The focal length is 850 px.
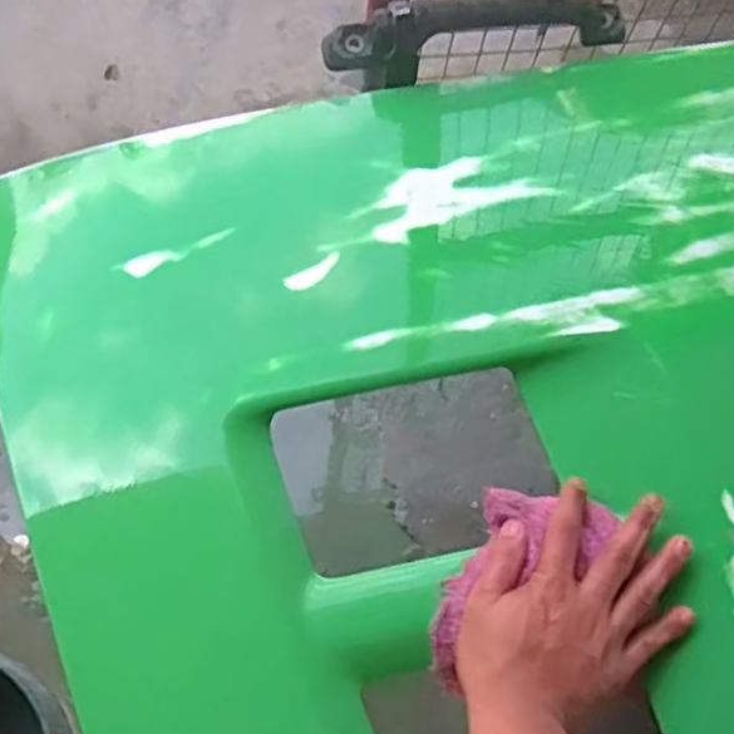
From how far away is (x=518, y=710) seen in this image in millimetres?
479

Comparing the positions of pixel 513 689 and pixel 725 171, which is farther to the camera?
pixel 725 171

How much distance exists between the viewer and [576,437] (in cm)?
60.8

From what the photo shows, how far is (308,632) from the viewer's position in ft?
1.764

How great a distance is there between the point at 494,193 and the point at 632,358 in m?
0.179

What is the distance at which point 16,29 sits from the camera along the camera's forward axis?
1641 mm

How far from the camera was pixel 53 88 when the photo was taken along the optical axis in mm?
1591

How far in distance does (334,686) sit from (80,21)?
151.6 cm

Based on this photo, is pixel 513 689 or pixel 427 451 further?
pixel 427 451

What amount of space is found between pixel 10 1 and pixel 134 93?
0.341 m

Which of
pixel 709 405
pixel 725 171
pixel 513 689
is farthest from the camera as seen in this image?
pixel 725 171

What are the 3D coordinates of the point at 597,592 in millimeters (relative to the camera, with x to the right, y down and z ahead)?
(143, 140, 527)

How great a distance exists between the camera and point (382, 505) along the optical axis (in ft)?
4.374

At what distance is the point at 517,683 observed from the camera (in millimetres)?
489

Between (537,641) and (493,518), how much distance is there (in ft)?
0.293

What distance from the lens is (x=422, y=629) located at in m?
0.539

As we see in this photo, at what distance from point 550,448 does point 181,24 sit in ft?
4.624

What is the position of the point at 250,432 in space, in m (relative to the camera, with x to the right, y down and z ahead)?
(-0.082, 0.046, 0.592)

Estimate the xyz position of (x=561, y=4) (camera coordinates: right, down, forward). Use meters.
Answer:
(0.174, -0.324, 0.756)

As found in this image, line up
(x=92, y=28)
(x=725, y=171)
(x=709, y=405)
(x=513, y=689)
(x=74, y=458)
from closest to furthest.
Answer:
(x=513, y=689)
(x=709, y=405)
(x=725, y=171)
(x=74, y=458)
(x=92, y=28)

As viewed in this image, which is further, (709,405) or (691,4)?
(691,4)

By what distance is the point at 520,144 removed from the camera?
0.711 metres

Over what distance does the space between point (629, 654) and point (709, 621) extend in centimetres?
6.9
